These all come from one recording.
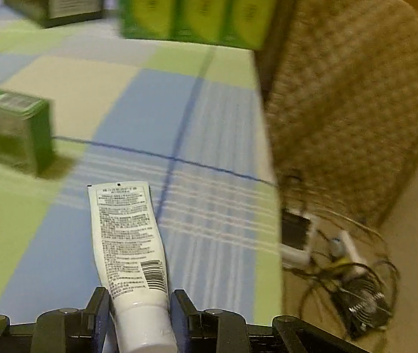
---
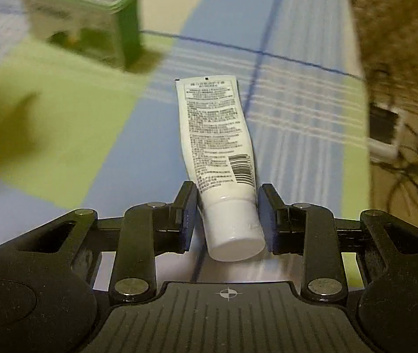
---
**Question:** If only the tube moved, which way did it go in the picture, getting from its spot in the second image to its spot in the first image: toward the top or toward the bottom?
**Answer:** toward the bottom

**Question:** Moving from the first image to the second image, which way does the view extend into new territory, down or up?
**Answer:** down

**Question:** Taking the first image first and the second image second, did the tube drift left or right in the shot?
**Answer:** right

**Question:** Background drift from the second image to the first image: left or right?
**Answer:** left

